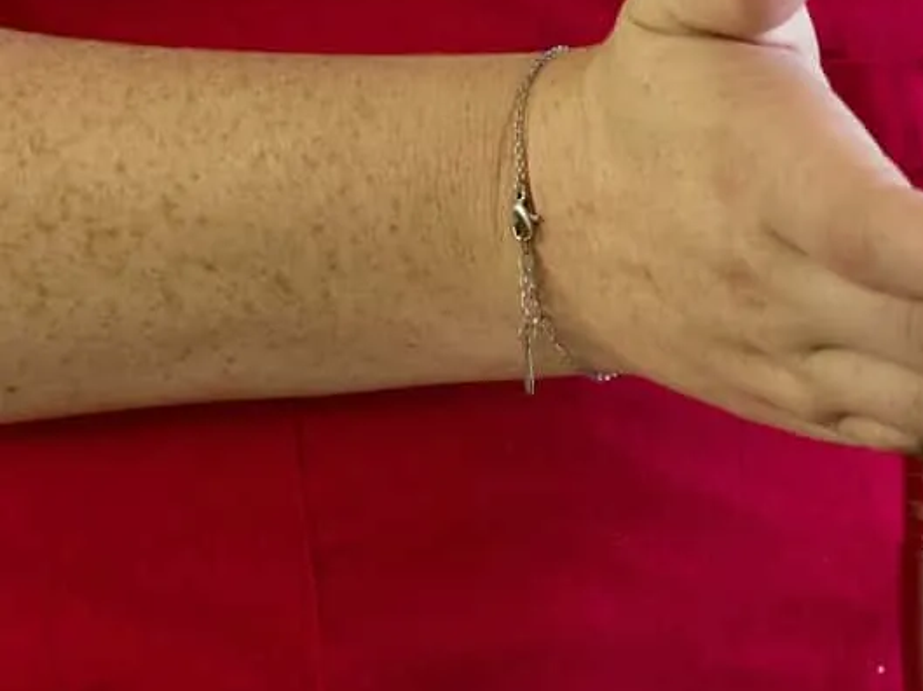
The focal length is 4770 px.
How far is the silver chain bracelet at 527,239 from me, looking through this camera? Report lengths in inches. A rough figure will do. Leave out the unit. 38
